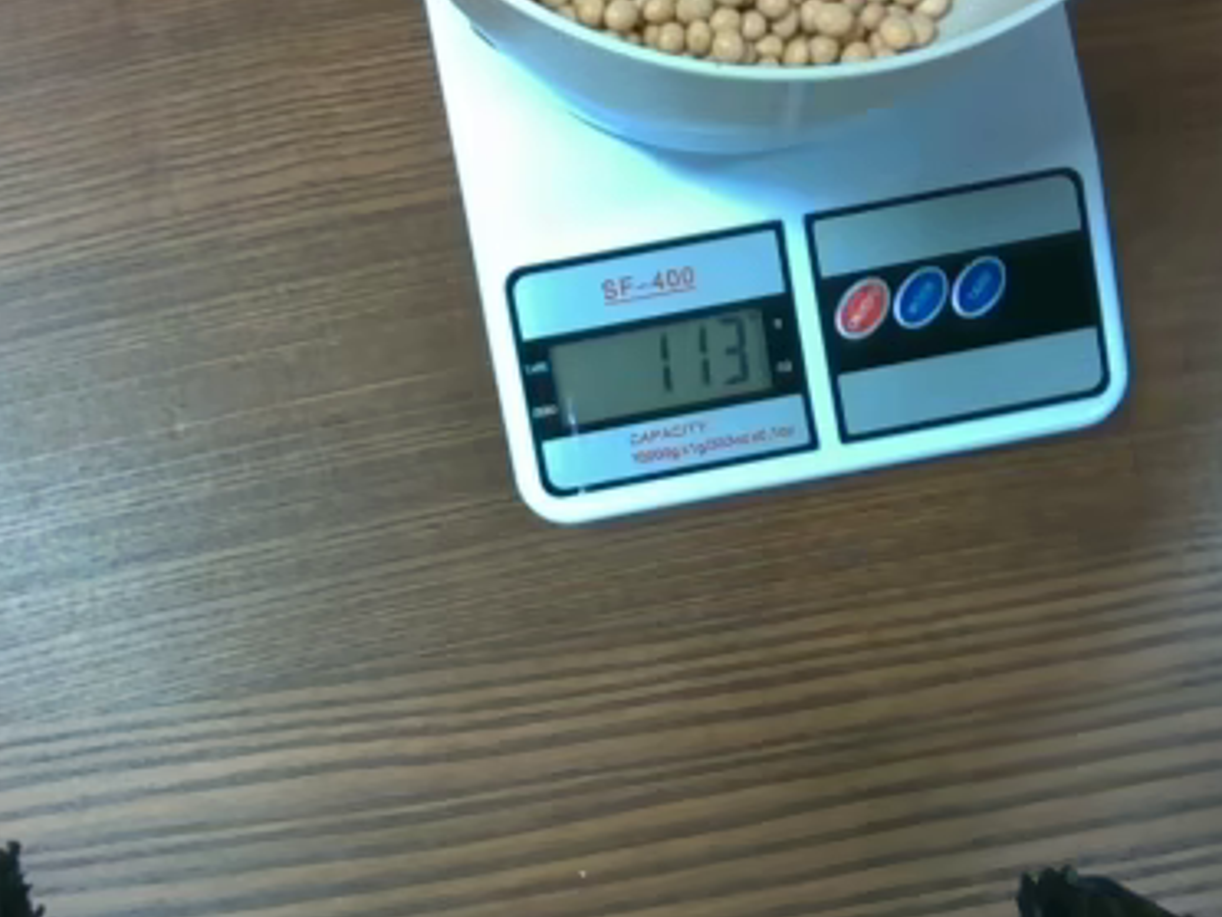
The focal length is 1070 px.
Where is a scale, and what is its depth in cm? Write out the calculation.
Location: (819, 310)
Edges: (475, 254), (1093, 140)
Size in pixels = √((1093 − 475)² + (254 − 140)²) = 628 px
Physical size ≈ 15.1 cm
Distance = focal length × physical size / size in pixels = 1070 × 15.1 / 628 = 25.7 cm
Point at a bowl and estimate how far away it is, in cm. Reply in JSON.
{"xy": [688, 103], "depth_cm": 19.0}
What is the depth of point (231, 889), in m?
0.272
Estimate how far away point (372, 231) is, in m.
0.278
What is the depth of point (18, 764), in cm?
27.4
